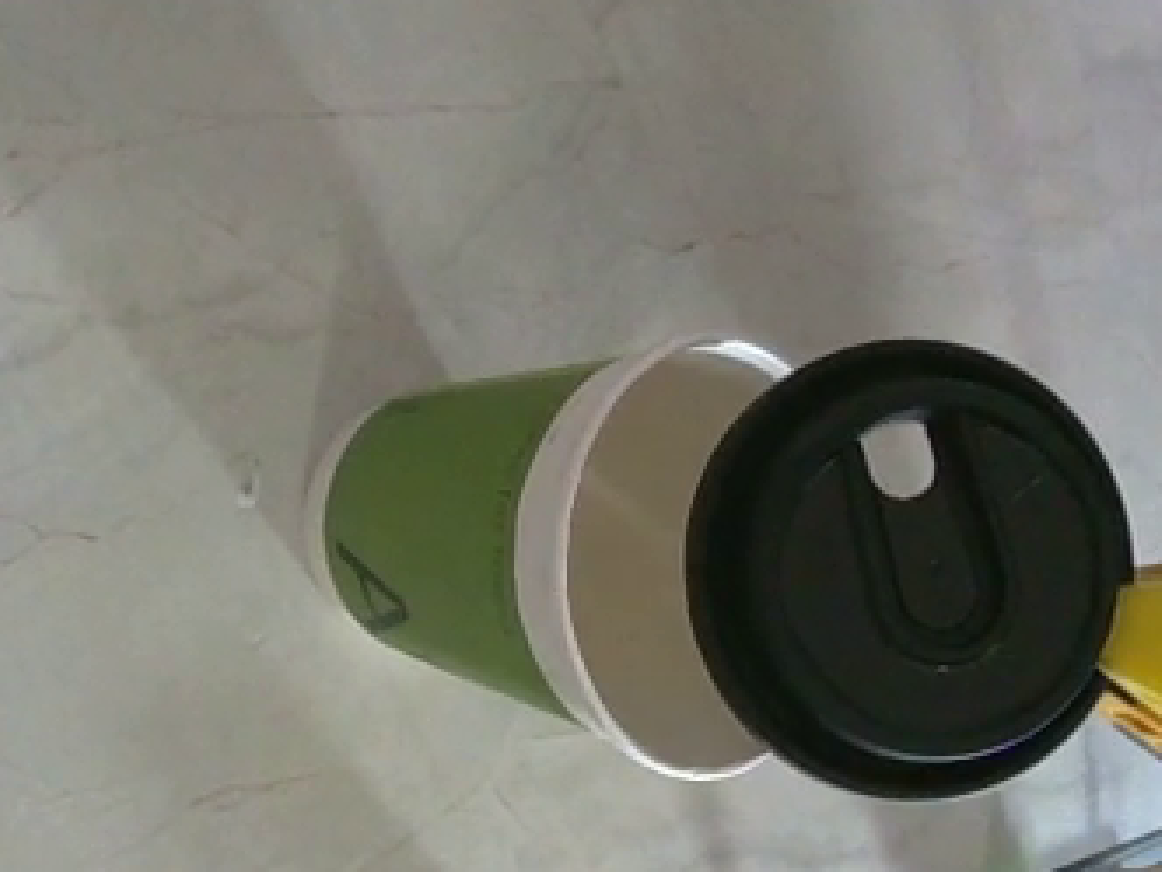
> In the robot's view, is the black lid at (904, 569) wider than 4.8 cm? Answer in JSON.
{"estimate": true}
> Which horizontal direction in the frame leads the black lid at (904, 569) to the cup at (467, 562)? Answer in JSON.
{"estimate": "left"}
